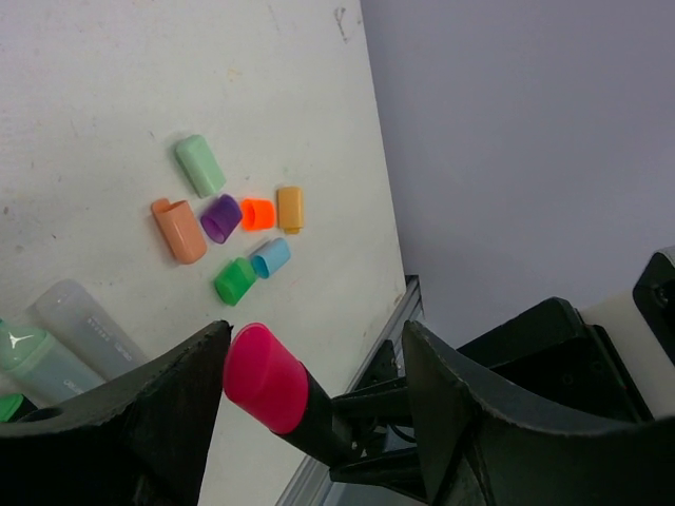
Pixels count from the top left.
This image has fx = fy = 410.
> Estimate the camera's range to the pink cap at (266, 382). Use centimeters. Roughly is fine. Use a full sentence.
From where the picture was taken, the pink cap at (266, 382) is about 12 cm away.
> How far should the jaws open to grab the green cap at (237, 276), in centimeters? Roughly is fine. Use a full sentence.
The width across the green cap at (237, 276) works out to 3 cm.
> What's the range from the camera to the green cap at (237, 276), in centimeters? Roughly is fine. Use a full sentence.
In this image, the depth of the green cap at (237, 276) is roughly 32 cm.
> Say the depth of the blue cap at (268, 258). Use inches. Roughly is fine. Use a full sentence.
The camera sees the blue cap at (268, 258) at a depth of 14 in.
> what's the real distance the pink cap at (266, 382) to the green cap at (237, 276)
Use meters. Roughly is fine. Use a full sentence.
Measured in 3D, the distance from the pink cap at (266, 382) to the green cap at (237, 276) is 0.21 m.
